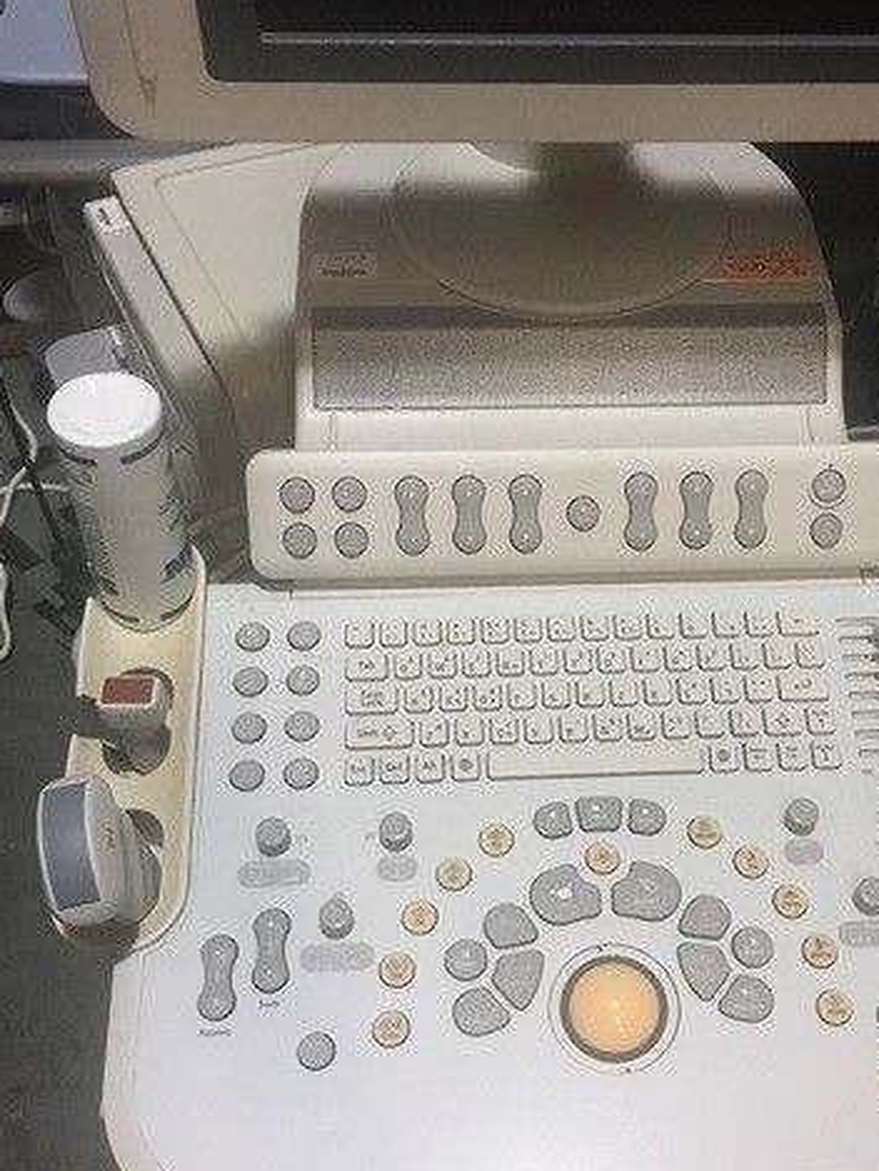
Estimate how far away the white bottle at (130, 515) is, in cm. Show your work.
Edge pixels: (94, 372), (162, 626)
Real size ≈ 12.6 cm
Apparent size = √((162 − 94)² + (626 − 372)²) = 263 px
Focal length ≈ 1400 px
Depth = focal length × real size / apparent size = 1400 × 12.6 / 263 = 67.1 cm
